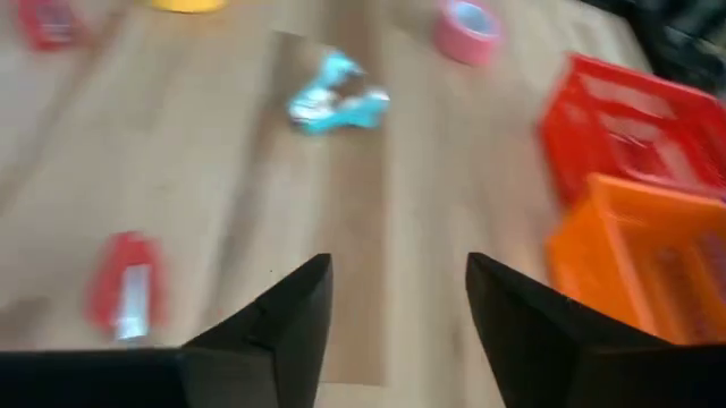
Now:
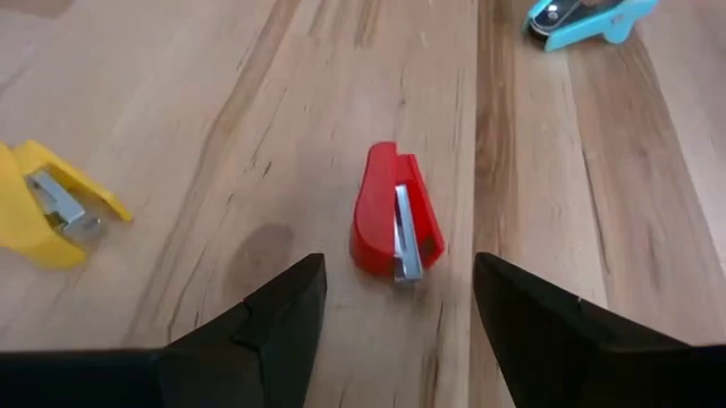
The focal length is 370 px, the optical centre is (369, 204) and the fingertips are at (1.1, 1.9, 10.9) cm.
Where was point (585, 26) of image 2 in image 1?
[335, 117]
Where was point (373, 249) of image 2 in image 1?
[99, 321]
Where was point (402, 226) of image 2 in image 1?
[126, 299]
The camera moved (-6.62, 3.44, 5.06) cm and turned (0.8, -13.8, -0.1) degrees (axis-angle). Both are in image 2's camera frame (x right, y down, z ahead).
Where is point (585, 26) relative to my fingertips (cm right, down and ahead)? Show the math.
In image 1: (335, 117)
Lens distortion: small
Corrected for the turn = (335, 117) rotated by (-0.8, 13.8, 0.1) degrees = (425, 122)
Disparity in x = 425 - 585 = -160 px
Pixels from centre = 425 - 369 = 56 px
Depth = (focal length * move right - pixels from centre * move ahead) / disparity = (370 * (-6.62) - 56 * 5.06) / (-160) = (-2449.4 - 283.36) / (-160) = -2732.76 / (-160) = 17.1 cm
Right of the camera ~ 10.2 cm
Down from the camera ~ -8.3 cm
Offset = (right, down, depth) - fingertips = (10.2, -8.3, 17.1) - (1.1, 1.9, 10.9) = (9.1, -10.2, 6.2) cm
If I closed now, would that point be between the fingertips? no
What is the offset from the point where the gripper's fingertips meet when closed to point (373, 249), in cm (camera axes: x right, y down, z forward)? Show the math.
In image 1: (99, 321)
Lens distortion: small
Corrected for the turn = (99, 321) rotated by (-0.8, 13.8, 0.1) degrees = (216, 311)
Disparity in x = 216 - 373 = -157 px
Pixels from centre = 216 - 369 = -153 px
Depth = (focal length * move right - pixels from centre * move ahead) / disparity = (370 * (-6.62) - (-153) * 5.06) / (-157) = (-2449.4 - (-774.18)) / (-157) = -1675.22 / (-157) = 10.7 cm
Right of the camera = (x - centre x) * depth / focal length = (373 - 369) * 10.7 / 370 = 0.1 cm
Down from the camera = (y - centre y) * depth / focal length = (249 - 204) * 10.7 / 370 = 1.3 cm
Offset = (right, down, depth) - fingertips = (0.1, 1.3, 10.7) - (1.1, 1.9, 10.9) = (-1.0, -0.6, -0.2) cm
If I closed now, would that point be between the fingertips? yes
